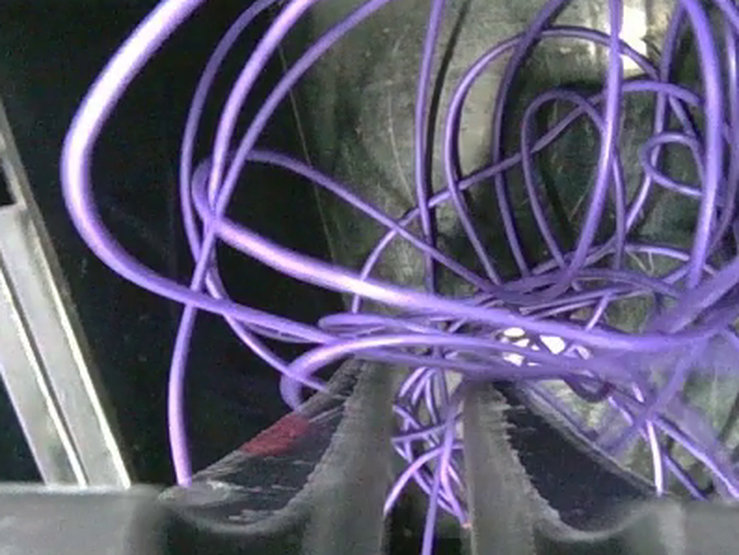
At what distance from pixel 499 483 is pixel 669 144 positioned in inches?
3.56

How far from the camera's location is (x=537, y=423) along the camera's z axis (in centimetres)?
9.8

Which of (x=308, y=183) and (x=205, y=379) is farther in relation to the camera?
(x=308, y=183)

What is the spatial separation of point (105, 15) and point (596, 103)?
0.303ft

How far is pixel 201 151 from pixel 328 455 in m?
0.069

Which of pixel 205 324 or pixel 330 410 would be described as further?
pixel 205 324

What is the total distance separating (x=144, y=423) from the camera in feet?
0.400

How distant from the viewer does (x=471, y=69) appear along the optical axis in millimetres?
152

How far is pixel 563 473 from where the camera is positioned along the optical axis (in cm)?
8.0

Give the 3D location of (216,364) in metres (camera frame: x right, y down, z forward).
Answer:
(-0.027, 0.016, 0.136)

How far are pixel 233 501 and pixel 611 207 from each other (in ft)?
0.345

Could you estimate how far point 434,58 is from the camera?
0.156 metres

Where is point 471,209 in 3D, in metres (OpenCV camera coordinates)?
(0.023, -0.015, 0.164)

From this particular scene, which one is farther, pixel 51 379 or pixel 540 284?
pixel 540 284

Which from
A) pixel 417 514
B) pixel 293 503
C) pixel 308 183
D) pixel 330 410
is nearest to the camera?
pixel 293 503

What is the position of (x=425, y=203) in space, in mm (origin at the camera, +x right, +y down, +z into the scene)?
(13, -17, 164)

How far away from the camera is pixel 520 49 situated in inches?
5.75

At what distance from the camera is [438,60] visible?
156mm

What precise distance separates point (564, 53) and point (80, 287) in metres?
0.100

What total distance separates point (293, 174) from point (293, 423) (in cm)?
8.3

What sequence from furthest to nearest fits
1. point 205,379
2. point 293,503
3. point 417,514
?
1. point 417,514
2. point 205,379
3. point 293,503

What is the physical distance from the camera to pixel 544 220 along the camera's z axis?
6.21 inches

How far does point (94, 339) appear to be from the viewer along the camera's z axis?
0.115 m
